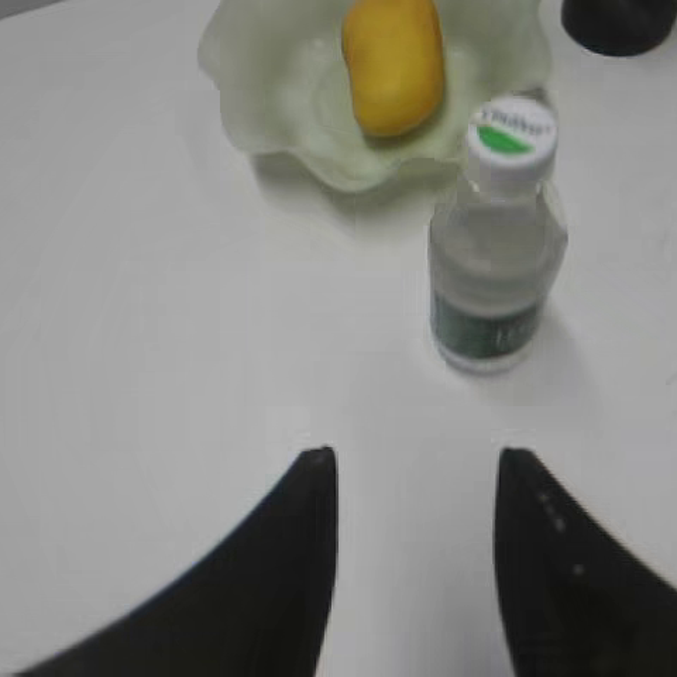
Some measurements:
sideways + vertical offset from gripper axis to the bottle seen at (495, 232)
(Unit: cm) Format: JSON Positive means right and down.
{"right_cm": 3.3, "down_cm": -0.8}
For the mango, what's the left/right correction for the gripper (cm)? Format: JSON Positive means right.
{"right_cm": -1.0}
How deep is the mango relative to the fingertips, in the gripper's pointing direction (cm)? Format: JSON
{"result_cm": 34.3}
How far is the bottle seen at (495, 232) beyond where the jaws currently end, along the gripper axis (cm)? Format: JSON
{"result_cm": 15.2}
